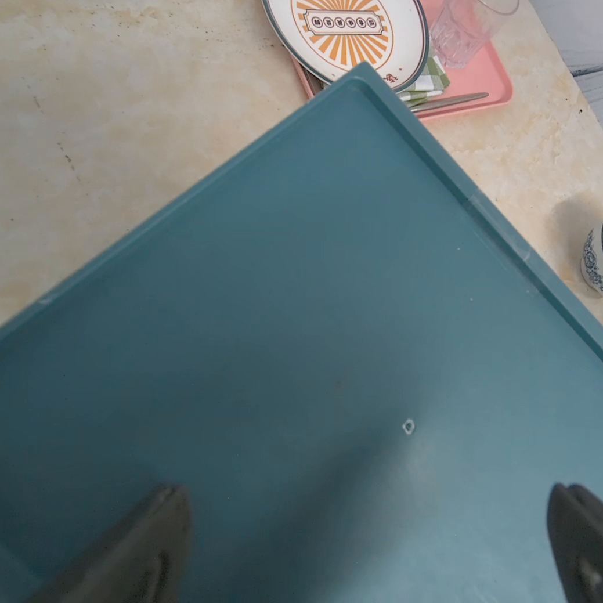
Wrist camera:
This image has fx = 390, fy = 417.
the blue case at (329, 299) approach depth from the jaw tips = 0.06 meters
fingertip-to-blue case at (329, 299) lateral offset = 0.01 meters to the left
